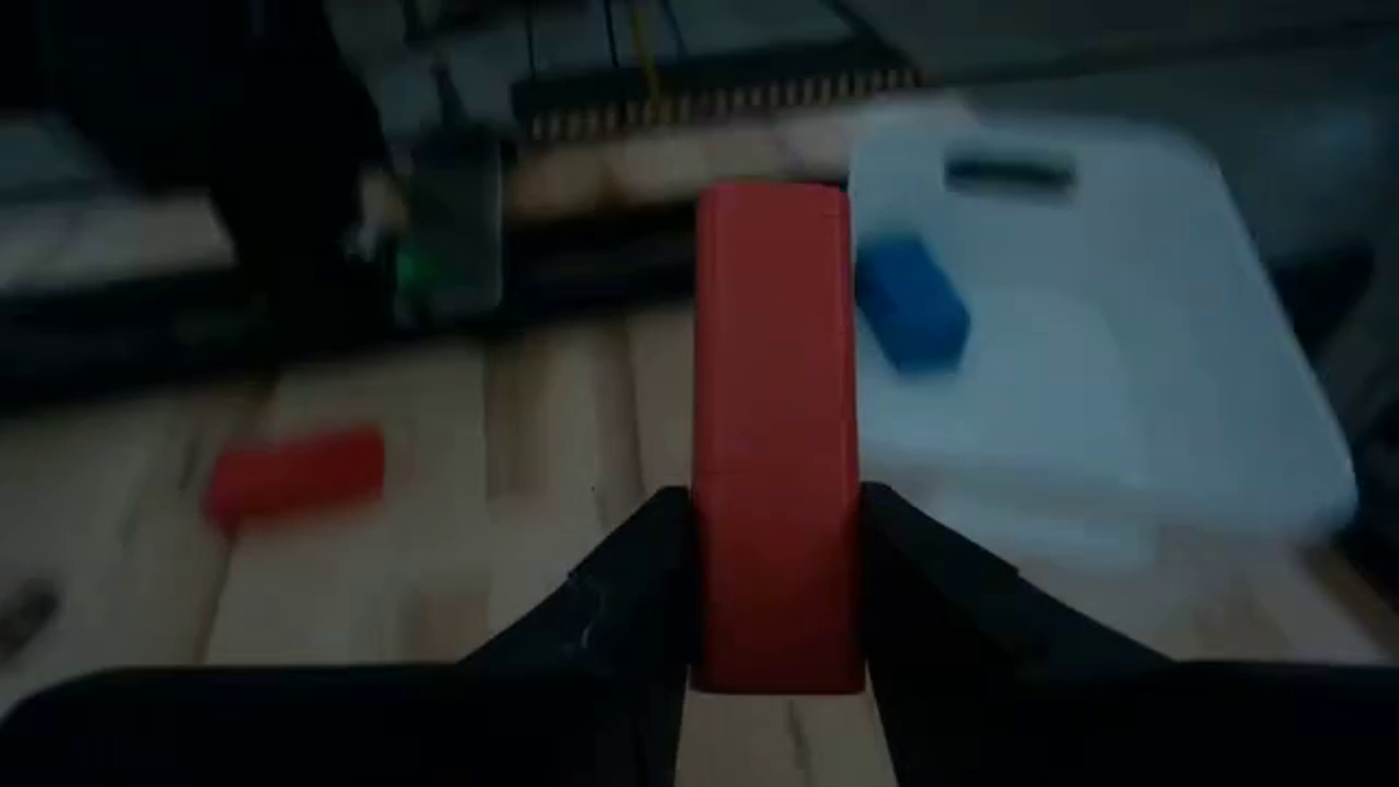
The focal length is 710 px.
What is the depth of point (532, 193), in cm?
41.7
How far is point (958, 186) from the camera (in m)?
0.317
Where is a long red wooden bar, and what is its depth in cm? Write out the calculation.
Location: (770, 427)
Edges: (768, 185), (780, 694)
Apparent size = sqrt((780 - 768)^2 + (694 - 185)^2) = 509 px
Actual size ≈ 7.1 cm
Distance = focal length * actual size / apparent size = 710 * 7.1 / 509 = 9.9 cm
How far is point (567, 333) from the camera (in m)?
0.341
